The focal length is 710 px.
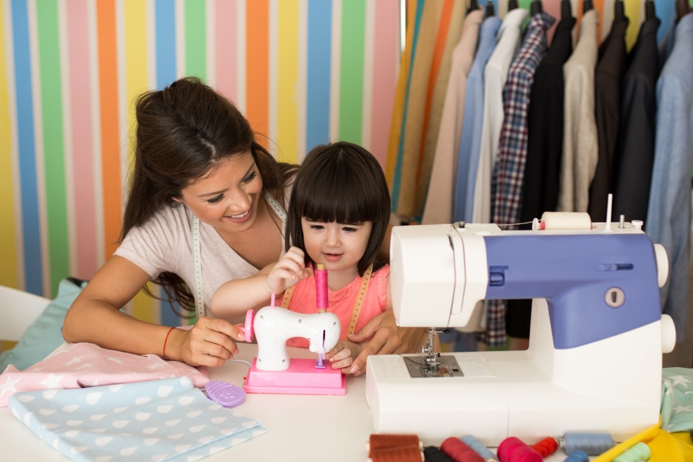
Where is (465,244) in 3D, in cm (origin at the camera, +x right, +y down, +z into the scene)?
(21, 2, 123)

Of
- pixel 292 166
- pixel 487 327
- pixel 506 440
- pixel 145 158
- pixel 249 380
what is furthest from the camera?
pixel 487 327

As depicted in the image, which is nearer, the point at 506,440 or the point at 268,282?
the point at 506,440

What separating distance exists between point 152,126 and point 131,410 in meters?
0.70

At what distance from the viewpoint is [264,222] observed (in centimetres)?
202

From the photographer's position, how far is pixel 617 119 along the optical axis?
2297mm

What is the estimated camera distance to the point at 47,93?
9.76 ft

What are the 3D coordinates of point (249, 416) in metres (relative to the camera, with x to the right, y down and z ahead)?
(-0.18, 0.34, 1.30)

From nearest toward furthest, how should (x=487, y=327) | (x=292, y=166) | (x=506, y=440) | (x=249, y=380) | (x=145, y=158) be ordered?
(x=506, y=440)
(x=249, y=380)
(x=145, y=158)
(x=292, y=166)
(x=487, y=327)

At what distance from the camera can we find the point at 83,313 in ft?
5.42

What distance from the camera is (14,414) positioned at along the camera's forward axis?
1276mm

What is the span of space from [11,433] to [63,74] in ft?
6.85

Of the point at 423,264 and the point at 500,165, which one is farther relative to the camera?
the point at 500,165

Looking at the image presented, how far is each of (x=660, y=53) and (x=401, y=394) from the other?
6.13 feet

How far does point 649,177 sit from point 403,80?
93 cm

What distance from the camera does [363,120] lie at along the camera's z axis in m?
2.97

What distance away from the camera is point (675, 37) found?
7.69ft

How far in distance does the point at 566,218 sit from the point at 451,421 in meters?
0.42

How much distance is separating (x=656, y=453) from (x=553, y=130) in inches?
52.2

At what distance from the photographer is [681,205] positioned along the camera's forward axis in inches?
90.0

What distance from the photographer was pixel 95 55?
2.94 meters

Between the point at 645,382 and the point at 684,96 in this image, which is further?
the point at 684,96

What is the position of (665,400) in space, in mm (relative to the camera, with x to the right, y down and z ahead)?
(573, 304, 1279)
